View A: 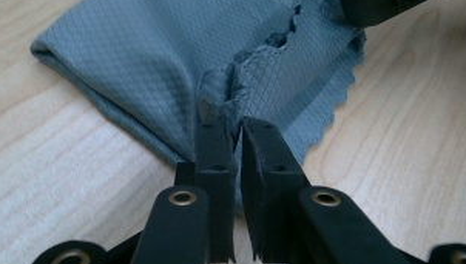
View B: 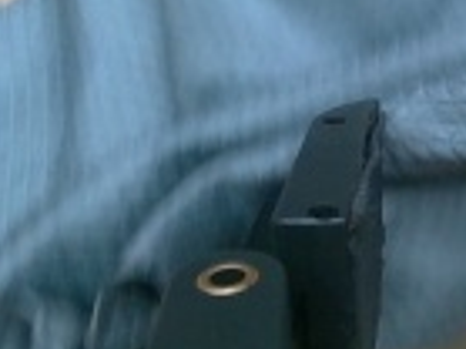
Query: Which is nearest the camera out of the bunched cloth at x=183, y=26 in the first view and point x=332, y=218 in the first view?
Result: point x=332, y=218 in the first view
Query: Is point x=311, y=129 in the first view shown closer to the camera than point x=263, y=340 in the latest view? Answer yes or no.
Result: no
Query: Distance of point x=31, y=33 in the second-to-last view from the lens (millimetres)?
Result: ~140 mm
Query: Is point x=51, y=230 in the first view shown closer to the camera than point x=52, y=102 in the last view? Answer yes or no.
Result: yes
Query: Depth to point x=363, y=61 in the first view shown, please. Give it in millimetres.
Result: ~178 mm
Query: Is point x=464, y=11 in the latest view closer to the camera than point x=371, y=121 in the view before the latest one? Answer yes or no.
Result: yes
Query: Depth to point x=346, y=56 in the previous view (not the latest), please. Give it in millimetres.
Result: ~172 mm
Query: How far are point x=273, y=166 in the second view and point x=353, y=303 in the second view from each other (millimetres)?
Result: ~36 mm
